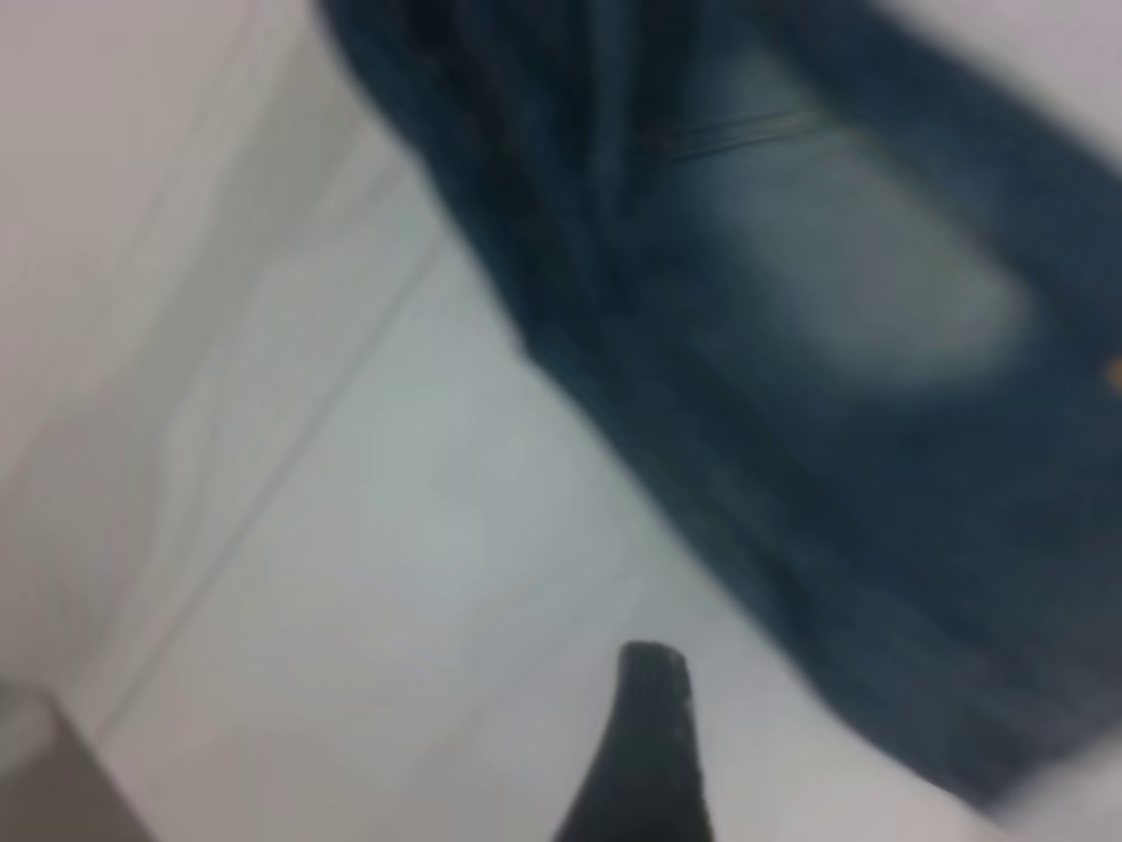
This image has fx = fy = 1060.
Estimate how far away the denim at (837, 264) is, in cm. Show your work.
Real span ≈ 22.0 cm
Opposite edges: (617, 449), (1024, 108)
Span in the image = √((1024 - 617)² + (449 - 108)²) = 531 px
Distance from the camera = focal length × real span / span in the image = 1060 × 22.0 / 531 = 43.9 cm
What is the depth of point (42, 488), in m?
0.637
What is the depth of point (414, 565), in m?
0.515
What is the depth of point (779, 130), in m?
0.473
